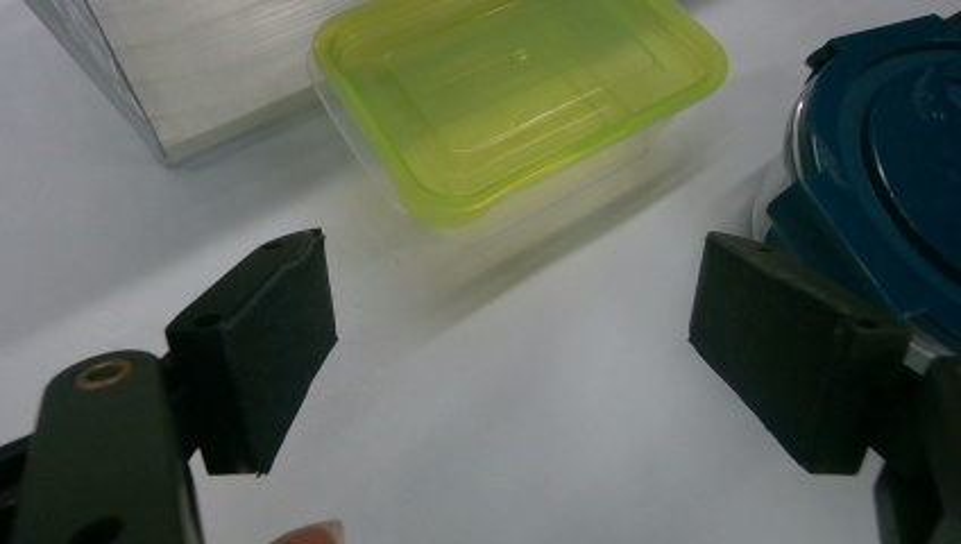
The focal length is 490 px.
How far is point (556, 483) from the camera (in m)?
0.175
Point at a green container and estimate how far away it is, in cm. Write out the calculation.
Location: (515, 96)
Endpoints: (332, 115), (674, 115)
Span in the image = 674 - 332 = 342 px
Actual span ≈ 13.3 cm
Distance = focal length · actual span / span in the image = 490 · 13.3 / 342 = 19.1 cm
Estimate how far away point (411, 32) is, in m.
0.211
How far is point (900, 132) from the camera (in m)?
0.164
